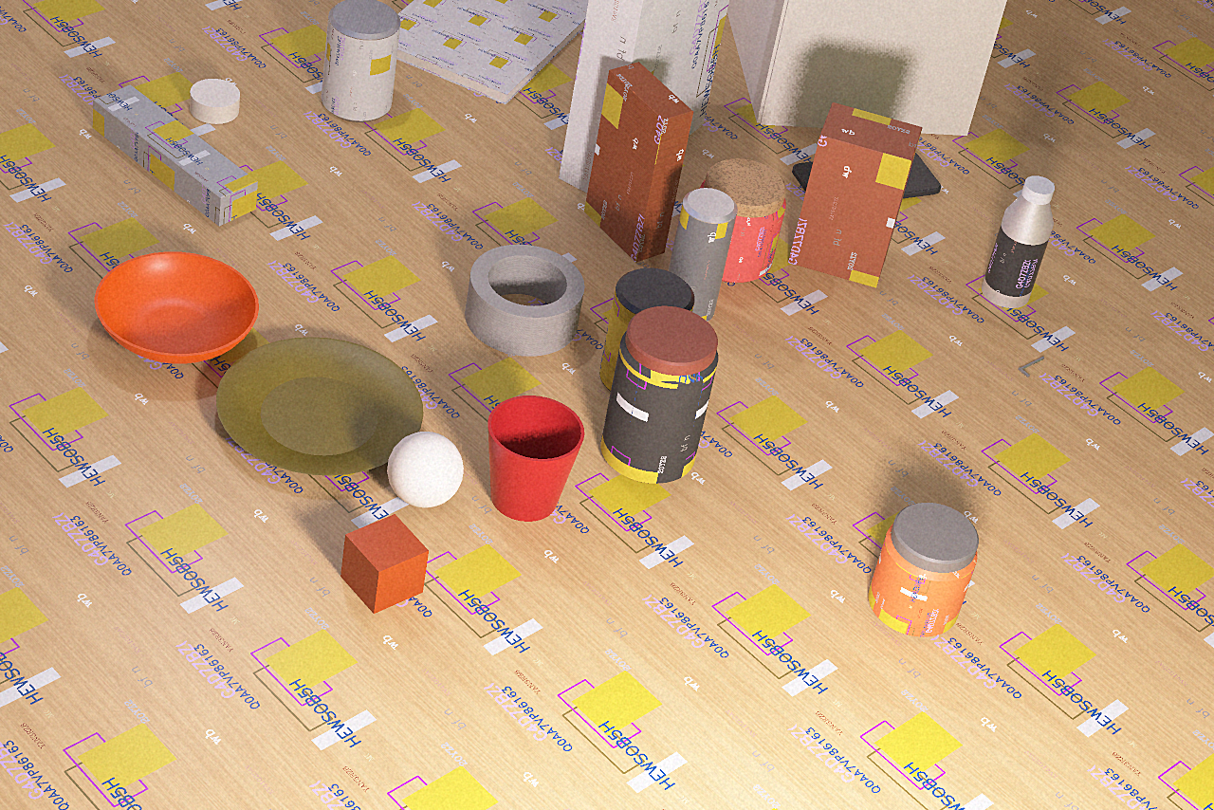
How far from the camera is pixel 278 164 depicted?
8.540 feet

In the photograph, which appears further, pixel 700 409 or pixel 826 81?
pixel 826 81

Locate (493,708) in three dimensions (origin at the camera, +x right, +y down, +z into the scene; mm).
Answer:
(-93, 248, 2100)

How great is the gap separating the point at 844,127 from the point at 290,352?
23.19 inches

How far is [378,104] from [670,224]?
344 millimetres

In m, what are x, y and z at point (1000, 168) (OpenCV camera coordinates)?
(0.427, -0.257, 2.788)

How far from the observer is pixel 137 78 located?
2.678 meters

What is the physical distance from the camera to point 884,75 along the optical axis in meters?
2.758

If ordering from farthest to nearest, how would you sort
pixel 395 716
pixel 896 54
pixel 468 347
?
pixel 896 54 → pixel 468 347 → pixel 395 716

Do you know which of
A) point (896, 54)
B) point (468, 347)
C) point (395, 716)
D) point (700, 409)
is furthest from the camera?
point (896, 54)

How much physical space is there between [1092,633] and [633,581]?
1.346 feet

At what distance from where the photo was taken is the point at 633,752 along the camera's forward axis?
6.846ft

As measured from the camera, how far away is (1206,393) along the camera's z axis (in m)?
2.549

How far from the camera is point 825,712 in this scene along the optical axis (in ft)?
7.056

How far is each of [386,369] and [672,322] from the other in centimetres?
28.2

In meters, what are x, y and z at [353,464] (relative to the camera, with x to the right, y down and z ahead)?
(-0.224, 0.052, 2.271)

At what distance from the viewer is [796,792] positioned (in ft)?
6.826

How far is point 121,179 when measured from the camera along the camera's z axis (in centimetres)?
254.7

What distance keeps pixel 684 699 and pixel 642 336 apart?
0.328m

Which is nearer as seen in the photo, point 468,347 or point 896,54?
point 468,347

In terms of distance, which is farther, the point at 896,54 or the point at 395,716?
the point at 896,54

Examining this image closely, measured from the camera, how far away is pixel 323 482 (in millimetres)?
2268

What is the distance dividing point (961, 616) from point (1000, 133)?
0.767 m
